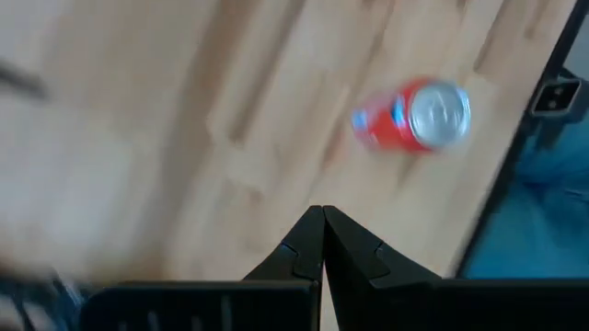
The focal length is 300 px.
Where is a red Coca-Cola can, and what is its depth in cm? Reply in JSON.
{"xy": [414, 119], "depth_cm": 23.6}
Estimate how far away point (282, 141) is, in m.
0.343
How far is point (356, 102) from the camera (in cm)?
35.2
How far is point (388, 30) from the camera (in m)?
0.349
